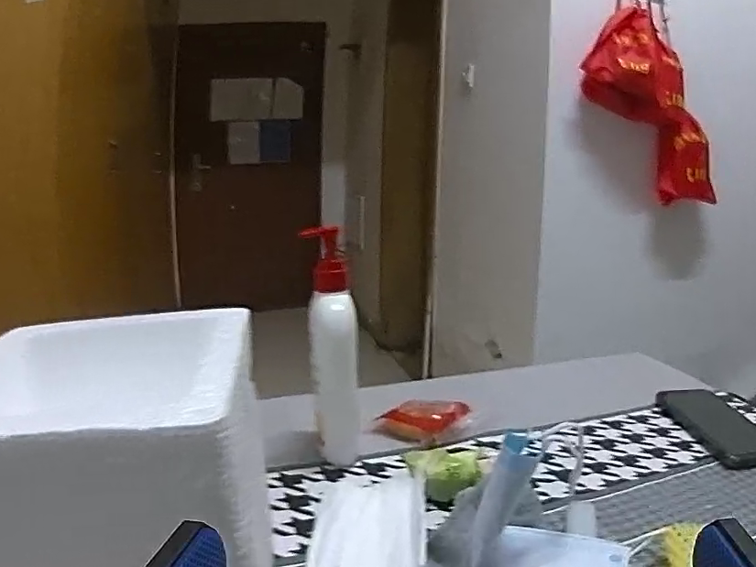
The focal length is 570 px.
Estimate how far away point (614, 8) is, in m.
1.36
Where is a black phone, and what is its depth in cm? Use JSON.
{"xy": [720, 428], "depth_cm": 52.7}
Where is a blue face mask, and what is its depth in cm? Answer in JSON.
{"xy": [546, 547], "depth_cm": 32.7}
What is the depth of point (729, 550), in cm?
9.2
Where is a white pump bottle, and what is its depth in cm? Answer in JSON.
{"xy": [333, 364], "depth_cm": 44.1}
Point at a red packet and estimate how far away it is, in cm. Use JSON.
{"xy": [422, 419], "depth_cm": 51.7}
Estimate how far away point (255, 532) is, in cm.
23.5
